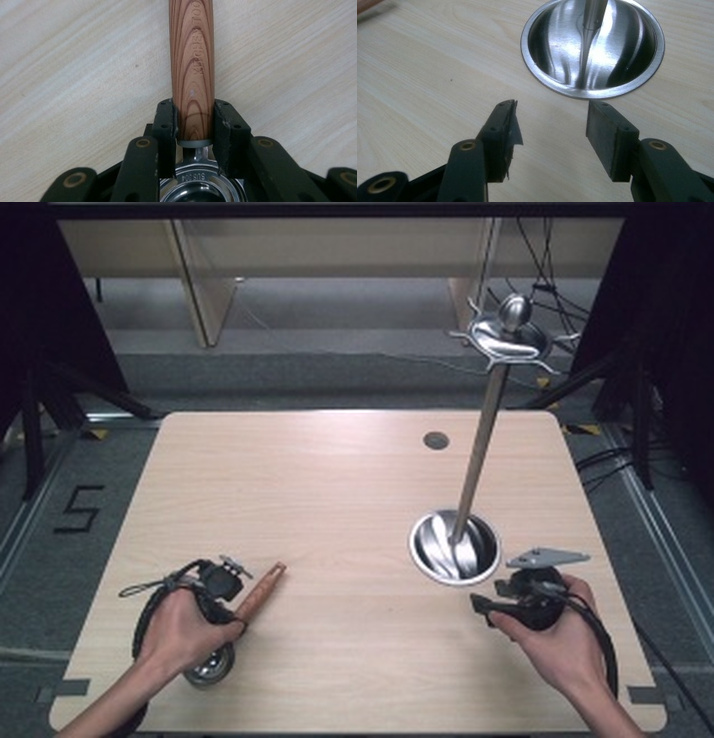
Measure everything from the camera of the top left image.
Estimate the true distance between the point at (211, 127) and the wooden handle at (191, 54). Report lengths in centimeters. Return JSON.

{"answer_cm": 3.8}

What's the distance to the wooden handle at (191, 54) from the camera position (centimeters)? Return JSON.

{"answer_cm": 8.9}

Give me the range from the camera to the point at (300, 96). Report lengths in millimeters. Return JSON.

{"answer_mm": 131}

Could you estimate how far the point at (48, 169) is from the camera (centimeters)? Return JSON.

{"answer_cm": 12.7}

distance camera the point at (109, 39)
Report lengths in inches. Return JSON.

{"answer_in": 4.7}

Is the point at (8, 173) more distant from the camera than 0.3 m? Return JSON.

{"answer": false}

